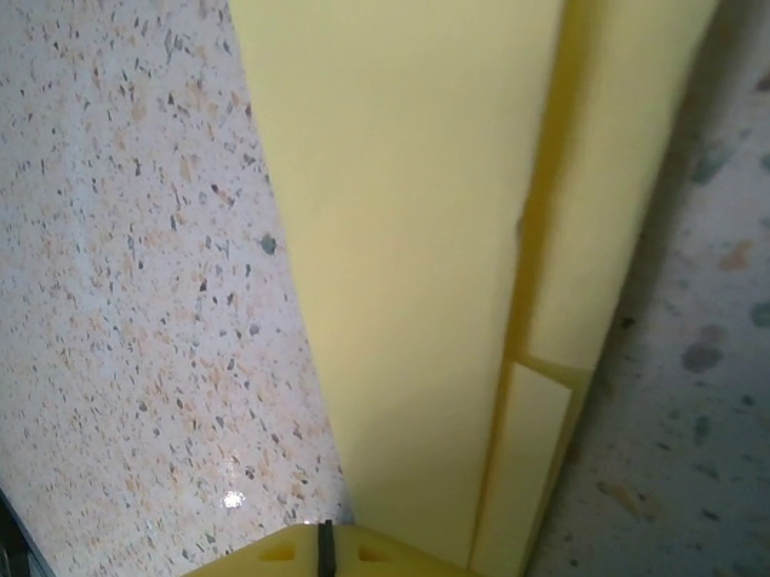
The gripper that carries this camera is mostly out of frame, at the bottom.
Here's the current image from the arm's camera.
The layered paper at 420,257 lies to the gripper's right.
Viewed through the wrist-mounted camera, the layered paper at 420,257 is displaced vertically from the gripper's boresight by 2 inches up.
